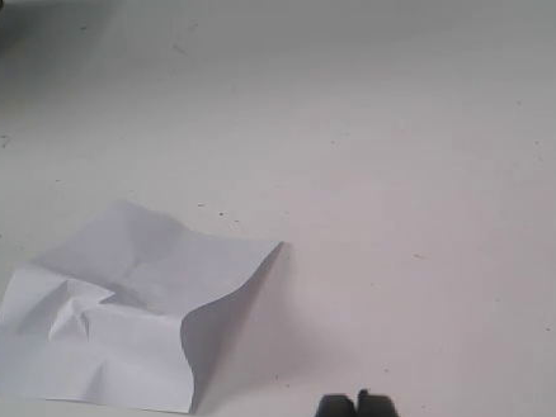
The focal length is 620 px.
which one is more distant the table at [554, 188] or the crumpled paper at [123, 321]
the table
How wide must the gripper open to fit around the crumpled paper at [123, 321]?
approx. 106 millimetres
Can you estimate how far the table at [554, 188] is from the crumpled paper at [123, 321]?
approx. 257 millimetres
